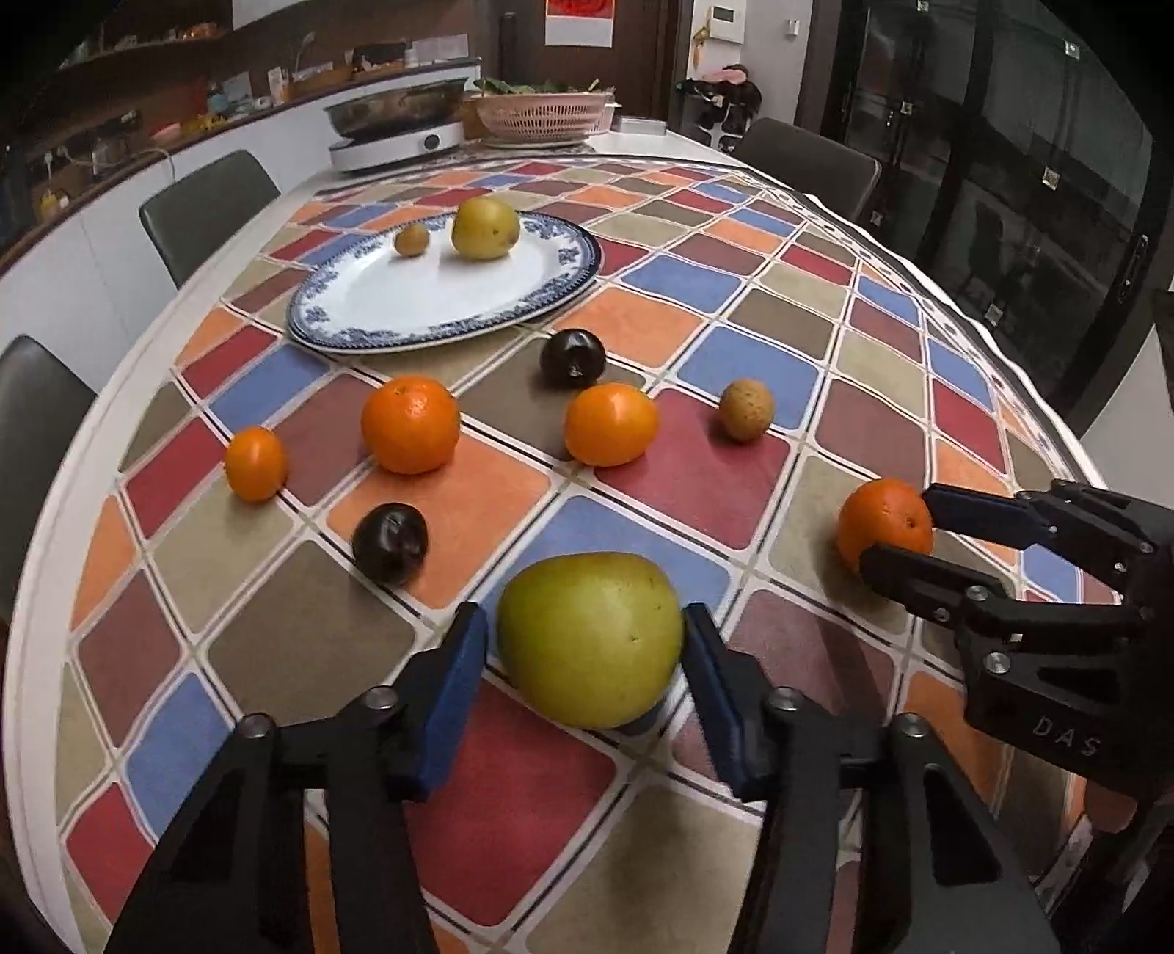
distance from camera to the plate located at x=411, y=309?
24.5 centimetres
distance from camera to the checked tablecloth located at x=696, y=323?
24.7 centimetres
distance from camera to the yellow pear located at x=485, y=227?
25.7 centimetres
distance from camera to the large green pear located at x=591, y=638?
9.4 centimetres
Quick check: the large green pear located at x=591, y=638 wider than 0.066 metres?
No
